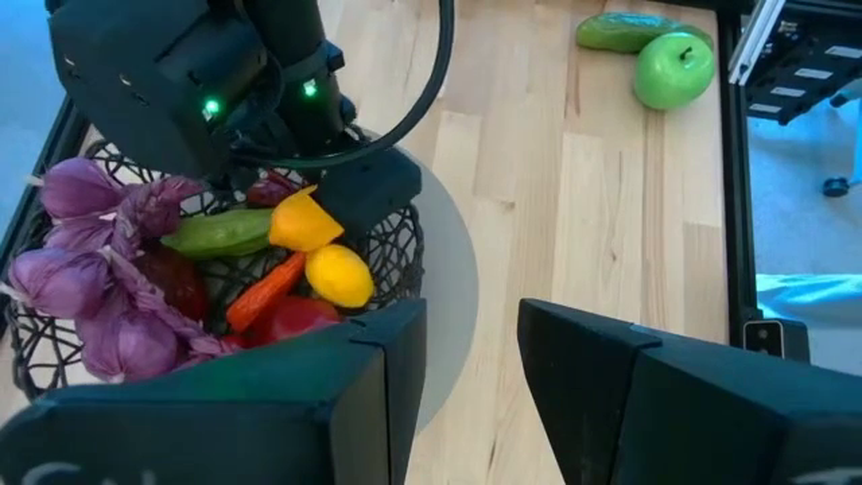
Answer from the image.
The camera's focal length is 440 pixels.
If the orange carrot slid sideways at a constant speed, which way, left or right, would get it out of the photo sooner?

left

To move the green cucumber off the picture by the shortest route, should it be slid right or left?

left

